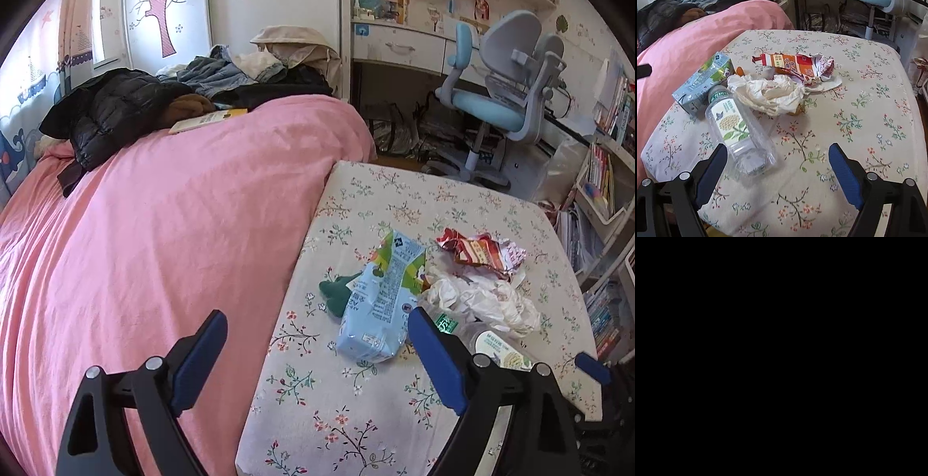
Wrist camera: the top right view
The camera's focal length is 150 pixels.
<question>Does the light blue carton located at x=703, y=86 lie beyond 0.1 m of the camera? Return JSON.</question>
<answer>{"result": true}</answer>
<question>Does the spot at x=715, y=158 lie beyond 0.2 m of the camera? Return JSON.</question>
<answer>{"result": false}</answer>
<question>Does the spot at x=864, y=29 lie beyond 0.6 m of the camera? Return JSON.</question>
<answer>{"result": true}</answer>
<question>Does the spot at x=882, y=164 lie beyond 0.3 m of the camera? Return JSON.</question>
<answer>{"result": false}</answer>
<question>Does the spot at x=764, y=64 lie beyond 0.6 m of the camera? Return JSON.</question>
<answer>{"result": false}</answer>
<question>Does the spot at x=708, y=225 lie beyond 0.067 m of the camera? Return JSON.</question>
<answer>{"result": true}</answer>
